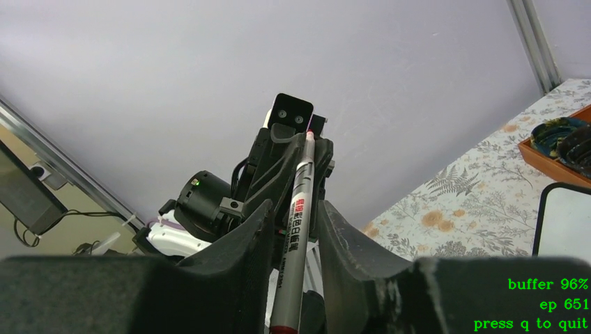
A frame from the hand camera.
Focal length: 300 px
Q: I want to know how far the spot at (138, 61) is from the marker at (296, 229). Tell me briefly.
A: 635 mm or so.
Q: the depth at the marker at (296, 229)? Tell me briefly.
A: 133 mm.
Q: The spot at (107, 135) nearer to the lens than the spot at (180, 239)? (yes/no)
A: No.
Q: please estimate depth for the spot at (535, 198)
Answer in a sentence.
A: It's 525 mm away.
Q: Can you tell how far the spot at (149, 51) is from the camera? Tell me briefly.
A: Somewhere near 611 mm.
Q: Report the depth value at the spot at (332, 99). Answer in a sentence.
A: The depth is 698 mm.
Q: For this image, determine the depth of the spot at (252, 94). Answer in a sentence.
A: That's 669 mm.
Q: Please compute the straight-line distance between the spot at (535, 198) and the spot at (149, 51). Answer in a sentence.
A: The distance is about 785 mm.
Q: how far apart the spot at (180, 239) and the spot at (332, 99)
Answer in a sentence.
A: My estimate is 447 mm.
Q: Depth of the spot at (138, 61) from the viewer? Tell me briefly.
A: About 615 mm.
